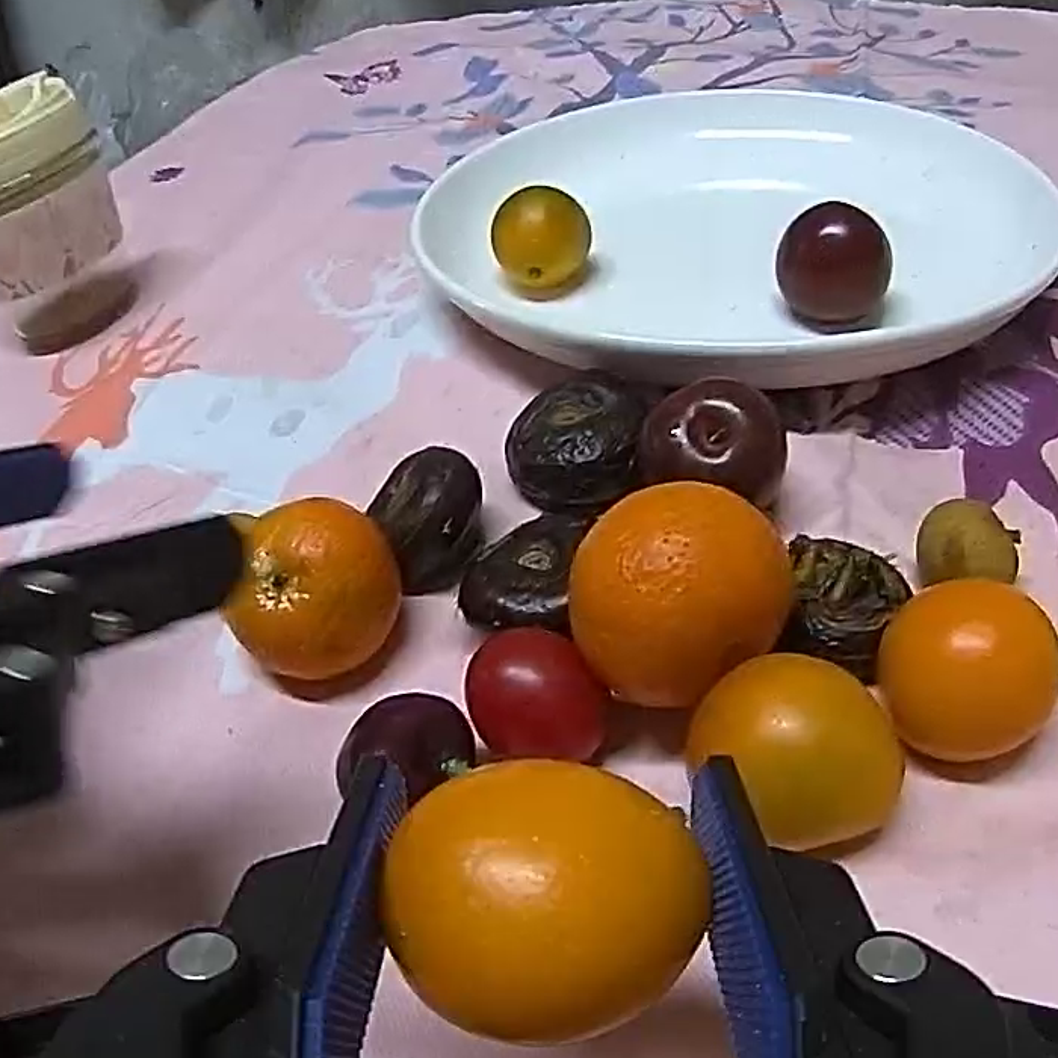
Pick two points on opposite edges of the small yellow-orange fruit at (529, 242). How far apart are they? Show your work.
Real span ≈ 3.7 cm
Opposite edges: (490, 242), (591, 242)
Span in pixels = 591 - 490 = 101 px
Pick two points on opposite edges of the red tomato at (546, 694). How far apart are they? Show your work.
Real span ≈ 2.9 cm
Opposite edges: (464, 692), (609, 697)
Span in pixels = √((609 - 464)² + (697 - 692)²) = 145 px
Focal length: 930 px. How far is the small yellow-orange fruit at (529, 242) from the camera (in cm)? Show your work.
Distance from the camera = focal length · real span / span in pixels = 930 · 3.7 / 101 = 34.1 cm
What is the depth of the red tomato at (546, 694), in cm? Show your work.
Distance from the camera = focal length · real span / span in pixels = 930 · 2.9 / 145 = 18.6 cm
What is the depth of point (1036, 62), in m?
0.556
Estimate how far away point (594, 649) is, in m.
0.180
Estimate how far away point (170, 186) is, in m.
0.536
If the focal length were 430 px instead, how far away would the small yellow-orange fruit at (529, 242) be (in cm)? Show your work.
Distance from the camera = focal length · real span / span in pixels = 430 · 3.7 / 101 = 15.8 cm
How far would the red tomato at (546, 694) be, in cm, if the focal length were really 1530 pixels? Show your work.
Distance from the camera = focal length · real span / span in pixels = 1530 · 2.9 / 145 = 30.6 cm
